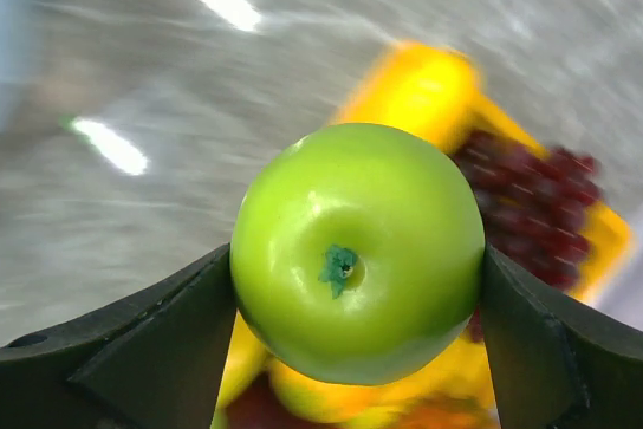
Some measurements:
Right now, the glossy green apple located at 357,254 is 3.2 centimetres from the gripper tips.
